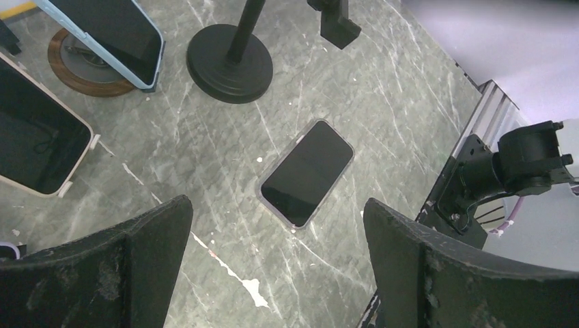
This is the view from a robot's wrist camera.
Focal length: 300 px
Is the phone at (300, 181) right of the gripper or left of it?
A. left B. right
B.
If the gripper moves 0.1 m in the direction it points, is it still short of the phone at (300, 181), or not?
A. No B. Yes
B.
